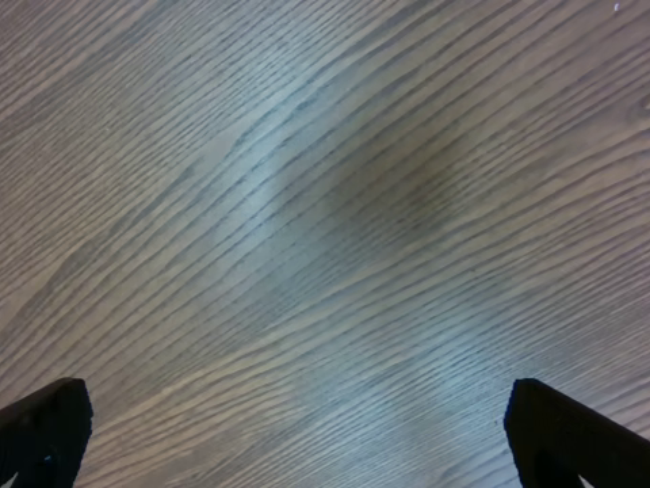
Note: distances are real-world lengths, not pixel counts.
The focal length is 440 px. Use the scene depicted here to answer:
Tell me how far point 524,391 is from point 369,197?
19.9 cm

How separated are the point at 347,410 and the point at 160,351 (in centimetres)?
14.3

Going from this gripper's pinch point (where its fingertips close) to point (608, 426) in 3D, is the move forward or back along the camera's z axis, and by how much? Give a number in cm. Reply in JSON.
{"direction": "back", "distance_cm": 2.2}

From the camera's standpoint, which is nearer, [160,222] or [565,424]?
[565,424]

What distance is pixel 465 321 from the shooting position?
30.1 cm

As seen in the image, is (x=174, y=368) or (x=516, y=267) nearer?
(x=516, y=267)

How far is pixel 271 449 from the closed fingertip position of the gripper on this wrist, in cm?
26.9

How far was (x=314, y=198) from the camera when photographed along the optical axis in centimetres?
28.1

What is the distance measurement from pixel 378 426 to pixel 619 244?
0.199 metres

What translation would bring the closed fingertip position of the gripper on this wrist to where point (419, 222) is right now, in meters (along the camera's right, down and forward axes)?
(0.067, -0.048, 0.189)

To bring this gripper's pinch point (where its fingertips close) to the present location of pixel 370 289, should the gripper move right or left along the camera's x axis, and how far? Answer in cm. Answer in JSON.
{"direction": "right", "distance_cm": 3.7}

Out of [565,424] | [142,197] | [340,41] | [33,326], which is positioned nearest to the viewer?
[565,424]

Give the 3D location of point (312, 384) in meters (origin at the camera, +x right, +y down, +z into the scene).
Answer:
(-0.010, 0.101, 0.316)

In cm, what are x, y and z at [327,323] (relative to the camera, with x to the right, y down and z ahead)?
(0.1, 5.4, 30.3)

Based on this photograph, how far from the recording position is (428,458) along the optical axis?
330 millimetres

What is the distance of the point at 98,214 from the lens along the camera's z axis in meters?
0.287

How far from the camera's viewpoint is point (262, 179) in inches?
10.98

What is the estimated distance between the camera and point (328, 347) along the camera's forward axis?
0.308 metres

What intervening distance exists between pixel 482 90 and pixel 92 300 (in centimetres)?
29.2

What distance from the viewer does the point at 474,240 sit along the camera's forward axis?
0.939 ft

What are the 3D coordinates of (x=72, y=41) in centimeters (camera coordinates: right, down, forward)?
(-15.7, -12.6, 25.9)

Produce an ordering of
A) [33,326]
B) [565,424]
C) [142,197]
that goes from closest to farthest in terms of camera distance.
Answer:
[565,424], [142,197], [33,326]

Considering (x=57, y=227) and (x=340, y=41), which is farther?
(x=57, y=227)

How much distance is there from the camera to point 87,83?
0.870 feet

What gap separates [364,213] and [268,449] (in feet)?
0.639

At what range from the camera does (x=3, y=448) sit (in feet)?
0.216

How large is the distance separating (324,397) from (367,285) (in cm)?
9.1
